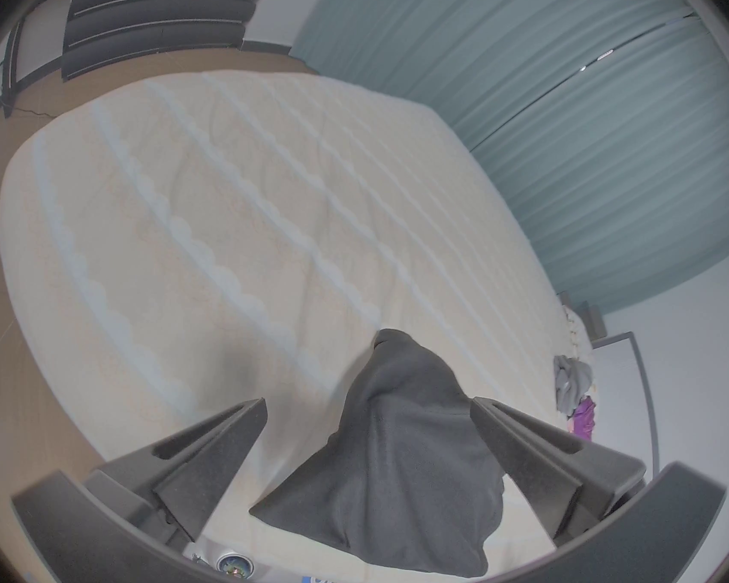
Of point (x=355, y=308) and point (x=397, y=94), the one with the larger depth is point (x=397, y=94).
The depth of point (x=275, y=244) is 17.9 cm.
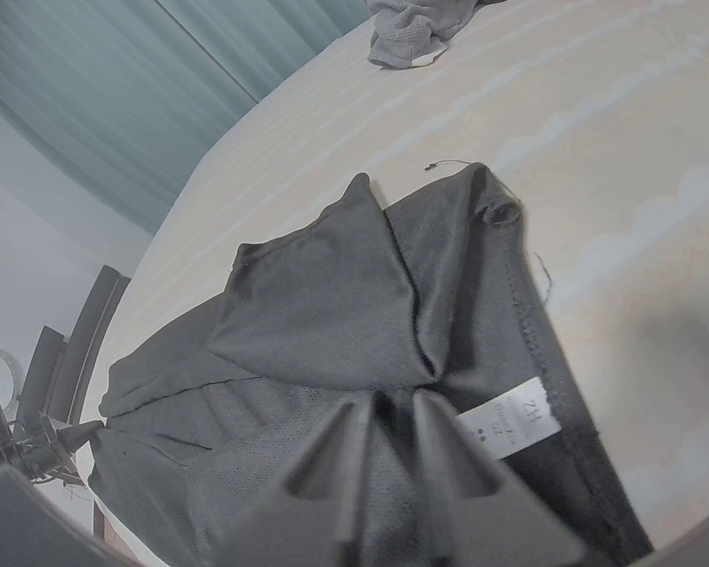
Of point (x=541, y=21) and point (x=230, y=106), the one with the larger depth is point (x=230, y=106).
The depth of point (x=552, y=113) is 11.6 cm.
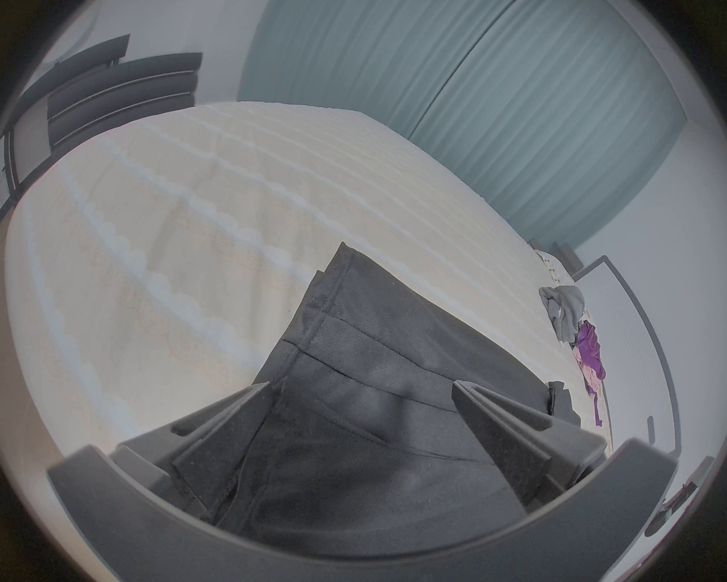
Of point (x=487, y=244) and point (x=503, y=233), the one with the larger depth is point (x=503, y=233).
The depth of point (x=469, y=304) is 25.1 cm.
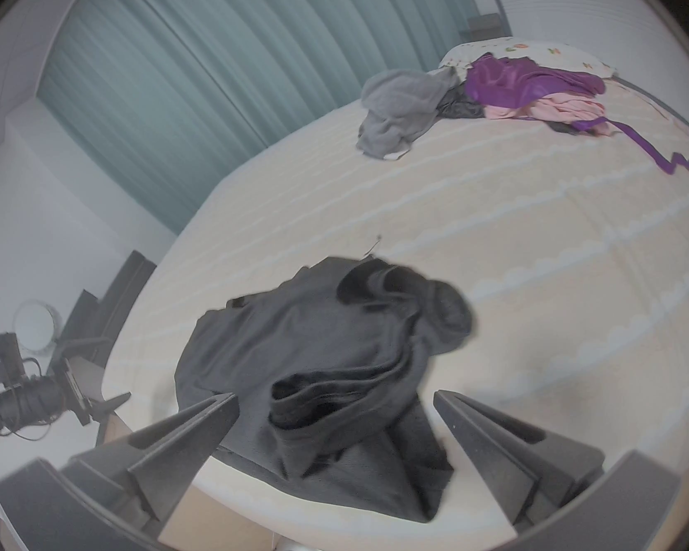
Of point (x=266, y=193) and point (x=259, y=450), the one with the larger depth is point (x=266, y=193).
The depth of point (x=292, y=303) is 20.4 cm.
